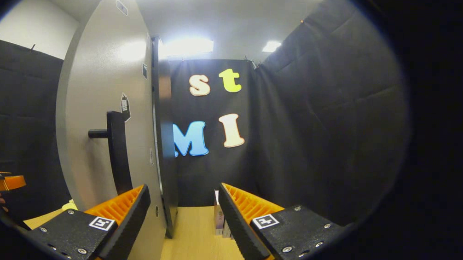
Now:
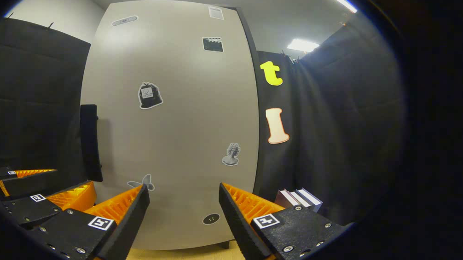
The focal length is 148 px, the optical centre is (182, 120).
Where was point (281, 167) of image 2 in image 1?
[239, 169]
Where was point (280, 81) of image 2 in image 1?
[239, 87]
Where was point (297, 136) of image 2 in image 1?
[255, 139]
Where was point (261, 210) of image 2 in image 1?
on the gripper
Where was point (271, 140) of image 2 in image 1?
[226, 144]
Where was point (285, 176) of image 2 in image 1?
[243, 179]
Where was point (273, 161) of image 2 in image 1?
[228, 164]
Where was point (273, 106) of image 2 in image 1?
[229, 112]
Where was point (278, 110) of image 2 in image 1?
[234, 116]
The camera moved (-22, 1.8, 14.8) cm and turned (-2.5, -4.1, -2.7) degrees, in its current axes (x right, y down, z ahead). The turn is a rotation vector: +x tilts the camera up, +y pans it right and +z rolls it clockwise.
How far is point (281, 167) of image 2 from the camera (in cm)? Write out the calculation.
Match in image 1: (239, 169)
Lens distortion: too large to triangulate
Depth by eye ≈ 79.3 cm
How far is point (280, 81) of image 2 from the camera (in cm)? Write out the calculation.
Match in image 1: (239, 87)
Lens distortion: too large to triangulate
Depth by eye ≈ 98.6 cm
